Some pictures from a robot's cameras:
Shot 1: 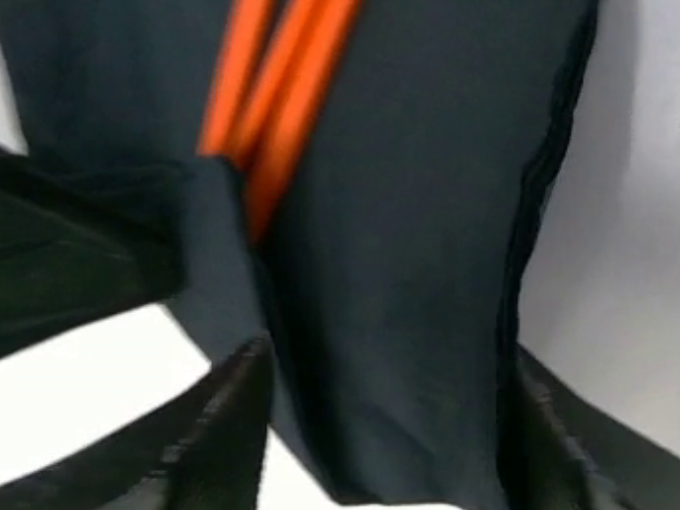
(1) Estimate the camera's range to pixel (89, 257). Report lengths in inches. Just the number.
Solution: 7.8
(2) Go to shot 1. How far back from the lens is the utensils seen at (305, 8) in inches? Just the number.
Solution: 7.0
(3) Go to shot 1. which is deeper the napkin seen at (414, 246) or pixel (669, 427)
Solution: napkin seen at (414, 246)
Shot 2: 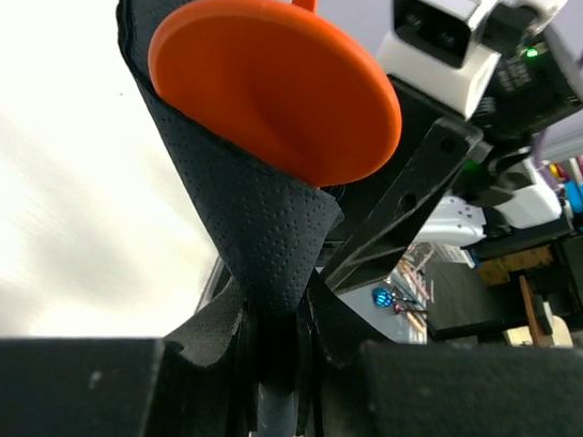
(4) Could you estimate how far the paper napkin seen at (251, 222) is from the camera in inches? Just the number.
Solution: 3.5
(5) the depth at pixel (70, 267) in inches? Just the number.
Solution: 14.1
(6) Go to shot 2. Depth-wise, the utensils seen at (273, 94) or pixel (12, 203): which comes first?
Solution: utensils seen at (273, 94)
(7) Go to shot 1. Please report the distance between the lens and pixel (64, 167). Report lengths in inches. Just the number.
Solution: 9.9
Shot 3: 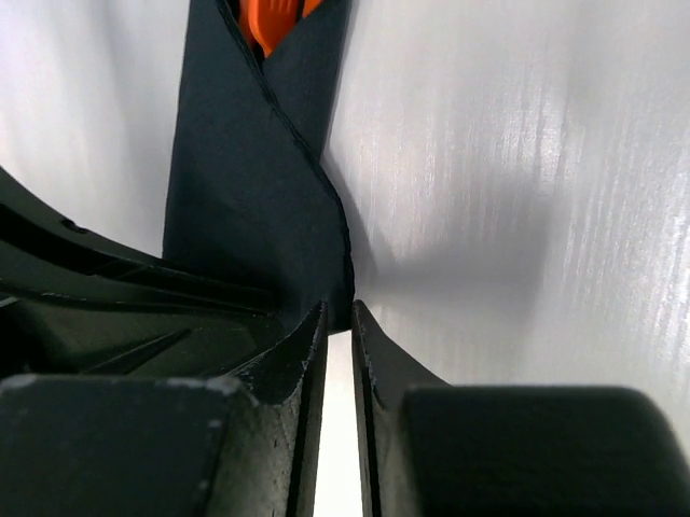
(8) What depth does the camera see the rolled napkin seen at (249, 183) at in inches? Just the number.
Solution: 6.3
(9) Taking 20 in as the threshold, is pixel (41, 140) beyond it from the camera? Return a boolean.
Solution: False
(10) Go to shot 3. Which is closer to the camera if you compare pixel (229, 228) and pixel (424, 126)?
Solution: pixel (424, 126)
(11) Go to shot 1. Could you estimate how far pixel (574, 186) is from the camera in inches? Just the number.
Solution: 6.3
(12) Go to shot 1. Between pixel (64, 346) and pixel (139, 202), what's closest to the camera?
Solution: pixel (139, 202)
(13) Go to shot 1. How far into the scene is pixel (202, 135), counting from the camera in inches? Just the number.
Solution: 8.5
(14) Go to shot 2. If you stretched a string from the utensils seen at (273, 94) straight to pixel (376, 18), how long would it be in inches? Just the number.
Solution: 24.5
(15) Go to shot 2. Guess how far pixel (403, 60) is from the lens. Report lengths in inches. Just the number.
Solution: 8.9
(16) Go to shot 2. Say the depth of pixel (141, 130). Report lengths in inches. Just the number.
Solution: 18.6
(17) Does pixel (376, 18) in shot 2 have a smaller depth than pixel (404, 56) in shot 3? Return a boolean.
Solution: False
